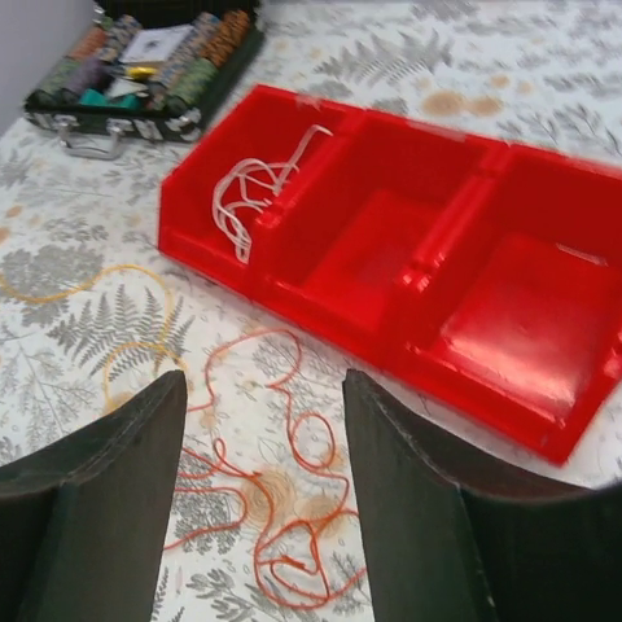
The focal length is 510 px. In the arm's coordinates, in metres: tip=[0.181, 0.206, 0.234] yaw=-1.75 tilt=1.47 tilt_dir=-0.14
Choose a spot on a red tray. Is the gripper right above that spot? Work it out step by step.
Red tray: at (491, 271)
Going straight down, the gripper lands at: (367, 530)
Offset right in the picture ≈ 0.115 m
Offset up in the picture ≈ 0.181 m
Picture right, in the arm's axes = (cos(yaw), sin(yaw)) = (cos(-1.75), sin(-1.75)) = (-0.178, -0.984)
Picture up, in the arm's axes = (-sin(yaw), cos(yaw)) = (0.984, -0.178)
Move = offset right × picture right + offset up × picture up = 0.115 × (-0.178, -0.984) + 0.181 × (0.984, -0.178) = (0.158, -0.145) m
Target = tip + move = (0.181, 0.206) + (0.158, -0.145) = (0.339, 0.061) m
Length of the move = √(0.158² + (-0.145)²) = 0.214 m
Lined up (within 0.02 m)? 0.214 ≥ 0.02, so no
